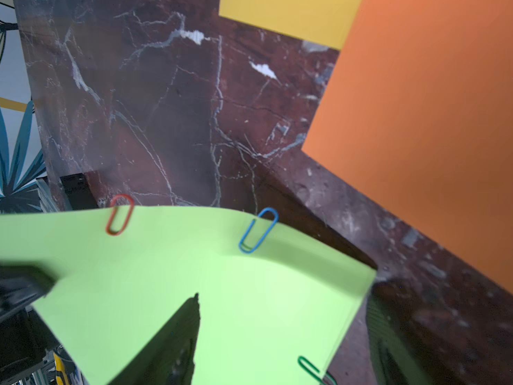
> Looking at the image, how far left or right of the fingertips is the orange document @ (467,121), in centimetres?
Just about 5.2 centimetres to the right.
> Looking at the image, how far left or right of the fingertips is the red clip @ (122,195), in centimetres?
Just about 15.8 centimetres to the left.
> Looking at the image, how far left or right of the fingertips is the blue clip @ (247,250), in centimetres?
Just about 1.9 centimetres to the left.
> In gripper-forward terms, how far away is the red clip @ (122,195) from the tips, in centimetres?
13.3 centimetres ahead.
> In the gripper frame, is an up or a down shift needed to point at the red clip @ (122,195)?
Go down.
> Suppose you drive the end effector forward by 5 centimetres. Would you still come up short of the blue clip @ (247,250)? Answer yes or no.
no
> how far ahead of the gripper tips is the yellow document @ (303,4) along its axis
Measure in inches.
Something like 1.7 inches.
